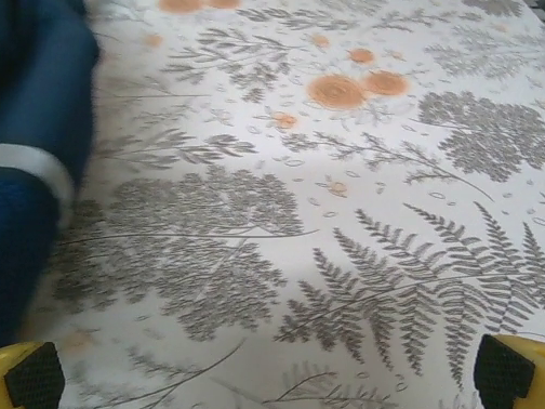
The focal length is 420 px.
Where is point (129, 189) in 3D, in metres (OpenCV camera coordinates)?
(-0.083, -0.008, 0.242)

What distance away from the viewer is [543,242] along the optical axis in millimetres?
237

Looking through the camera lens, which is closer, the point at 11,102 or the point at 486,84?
the point at 11,102

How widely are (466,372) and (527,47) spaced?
12.28 inches

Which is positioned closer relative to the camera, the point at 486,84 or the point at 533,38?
the point at 486,84

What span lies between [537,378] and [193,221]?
0.597 ft

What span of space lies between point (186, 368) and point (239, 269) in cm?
5.4

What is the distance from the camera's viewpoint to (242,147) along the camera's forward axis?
10.62 inches

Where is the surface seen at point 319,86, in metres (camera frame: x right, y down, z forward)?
(0.035, -0.089, 0.316)

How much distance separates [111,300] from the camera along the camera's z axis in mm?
200

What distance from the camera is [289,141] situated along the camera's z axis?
0.906ft

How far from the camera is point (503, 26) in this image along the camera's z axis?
0.391 meters

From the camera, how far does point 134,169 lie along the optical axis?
0.253m

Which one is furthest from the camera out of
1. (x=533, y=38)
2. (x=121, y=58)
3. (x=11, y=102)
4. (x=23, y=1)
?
(x=533, y=38)

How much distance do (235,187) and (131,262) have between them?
72 mm

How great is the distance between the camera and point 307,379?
184mm

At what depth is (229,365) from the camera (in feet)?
0.607

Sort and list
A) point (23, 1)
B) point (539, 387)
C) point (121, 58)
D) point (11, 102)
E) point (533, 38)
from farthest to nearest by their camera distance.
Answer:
point (533, 38), point (121, 58), point (23, 1), point (11, 102), point (539, 387)

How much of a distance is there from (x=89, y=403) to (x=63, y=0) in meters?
0.195

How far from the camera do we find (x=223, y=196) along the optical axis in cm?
24.4

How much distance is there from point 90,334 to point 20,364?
0.119m

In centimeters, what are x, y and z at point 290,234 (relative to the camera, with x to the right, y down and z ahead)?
(0.9, 1.6, 23.0)
